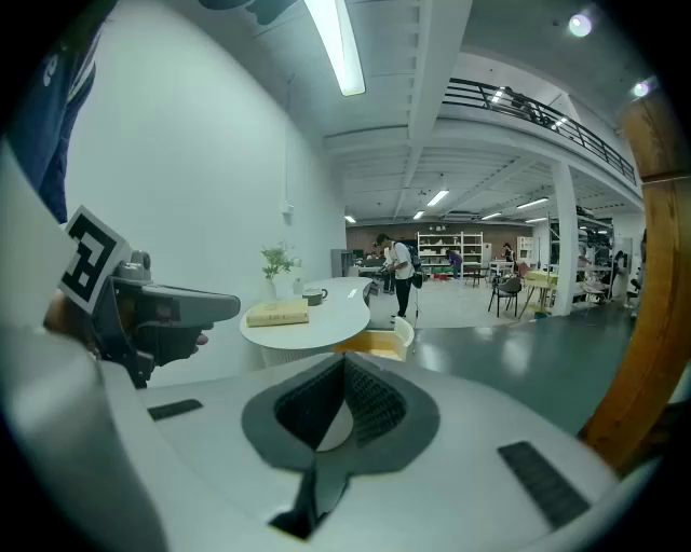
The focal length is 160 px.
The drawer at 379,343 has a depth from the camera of 0.73 m.
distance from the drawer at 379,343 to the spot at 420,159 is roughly 3.04 m
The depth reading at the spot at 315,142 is 1.54 m.
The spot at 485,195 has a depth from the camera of 3.40 m.
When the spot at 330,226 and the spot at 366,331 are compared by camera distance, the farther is the spot at 330,226.
